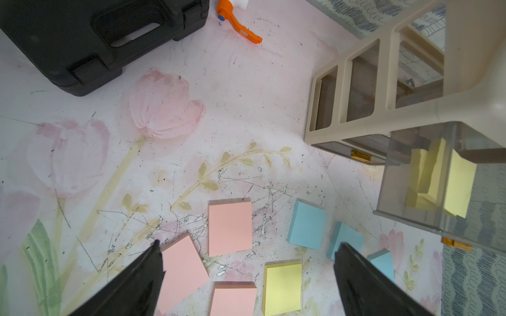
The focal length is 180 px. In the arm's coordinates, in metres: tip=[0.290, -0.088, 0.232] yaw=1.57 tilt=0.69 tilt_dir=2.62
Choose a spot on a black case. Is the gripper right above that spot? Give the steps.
Black case: pixel (64, 33)
Going straight down, the gripper lands at: (199, 201)
Error right in the image ≈ -0.158 m
Error up in the image ≈ 0.185 m
Image right, in the arm's axes = (cos(yaw), sin(yaw)) = (cos(1.57), sin(1.57)) = (0.001, 1.000)
Image up, in the arm's axes = (-sin(yaw), cos(yaw)) = (-1.000, 0.001)
Move = error right * image right + error up * image up = -0.158 * (0.001, 1.000) + 0.185 * (-1.000, 0.001) = (-0.185, -0.158) m
Target = tip + move = (0.290, -0.088) + (-0.185, -0.158) = (0.105, -0.246) m
Distance to move = sqrt((-0.185)^2 + (-0.158)^2) = 0.243 m
Lined up (within 0.02 m)? 0.243 >= 0.02, so no
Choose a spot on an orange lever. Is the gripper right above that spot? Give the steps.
Orange lever: pixel (224, 14)
Going straight down, the gripper lands at: (199, 201)
Error right in the image ≈ 0.030 m
Error up in the image ≈ 0.306 m
Image right, in the arm's axes = (cos(yaw), sin(yaw)) = (cos(1.57), sin(1.57)) = (0.001, 1.000)
Image up, in the arm's axes = (-sin(yaw), cos(yaw)) = (-1.000, 0.001)
Move = error right * image right + error up * image up = 0.030 * (0.001, 1.000) + 0.306 * (-1.000, 0.001) = (-0.306, 0.030) m
Target = tip + move = (0.290, -0.088) + (-0.306, 0.030) = (-0.016, -0.058) m
Distance to move = sqrt((-0.306)^2 + 0.030^2) = 0.307 m
Lined up (within 0.02 m)? 0.307 >= 0.02, so no
